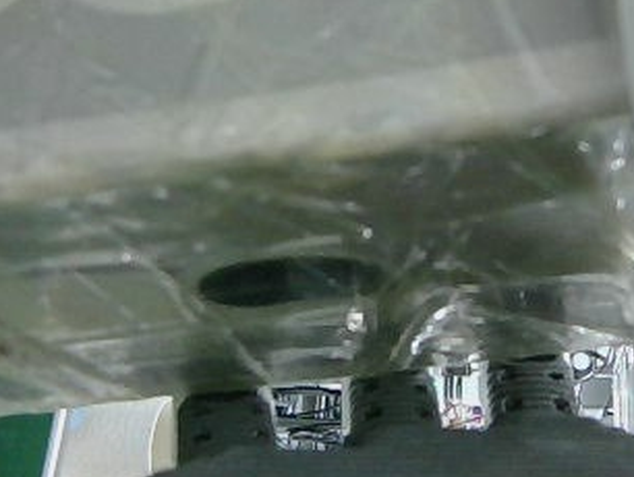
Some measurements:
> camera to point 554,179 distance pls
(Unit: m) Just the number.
0.111
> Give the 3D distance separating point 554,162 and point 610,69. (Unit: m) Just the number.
0.015
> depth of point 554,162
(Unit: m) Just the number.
0.107
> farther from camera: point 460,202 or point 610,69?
point 460,202
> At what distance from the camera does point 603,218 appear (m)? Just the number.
0.120
